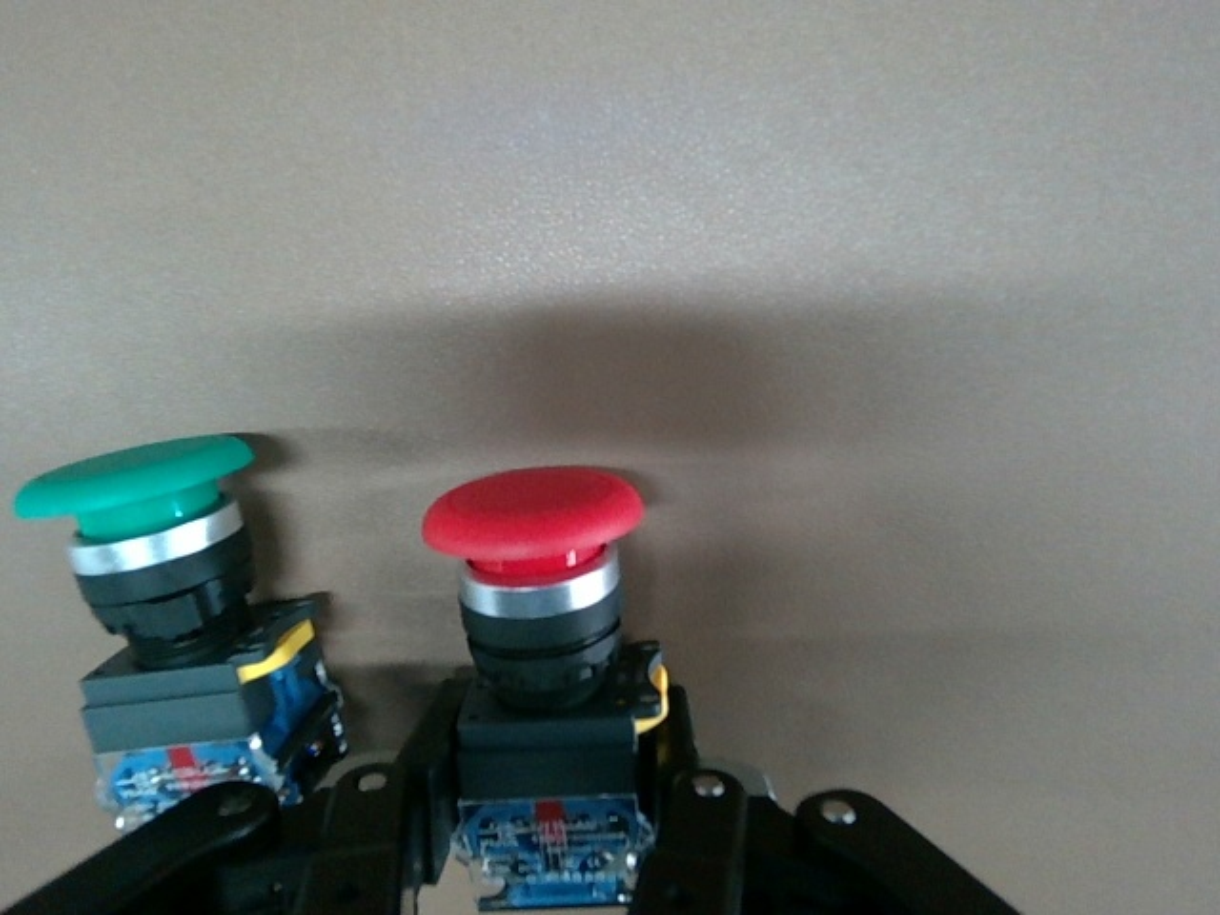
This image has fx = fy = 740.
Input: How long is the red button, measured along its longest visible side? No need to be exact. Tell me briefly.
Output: around 38 millimeters
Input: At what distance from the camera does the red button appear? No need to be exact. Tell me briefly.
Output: Depth: 123 millimeters.
